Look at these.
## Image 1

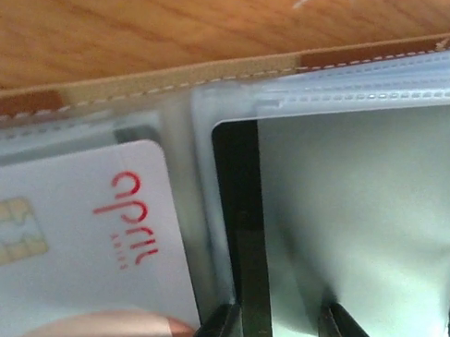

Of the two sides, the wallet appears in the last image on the right.
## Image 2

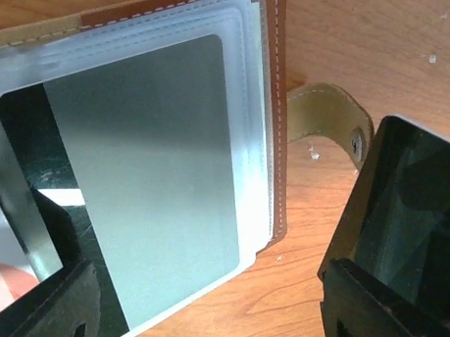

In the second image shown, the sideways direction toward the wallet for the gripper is left.
